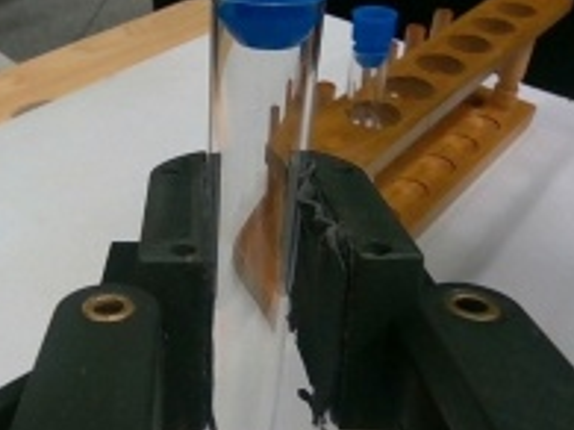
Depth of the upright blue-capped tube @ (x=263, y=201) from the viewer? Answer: Approximately 0.078 meters.
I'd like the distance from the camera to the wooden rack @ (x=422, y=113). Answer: Approximately 0.270 meters.
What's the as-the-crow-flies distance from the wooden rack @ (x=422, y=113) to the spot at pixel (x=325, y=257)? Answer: Approximately 0.199 meters.
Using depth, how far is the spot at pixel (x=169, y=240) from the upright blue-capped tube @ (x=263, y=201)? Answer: Approximately 0.013 meters.
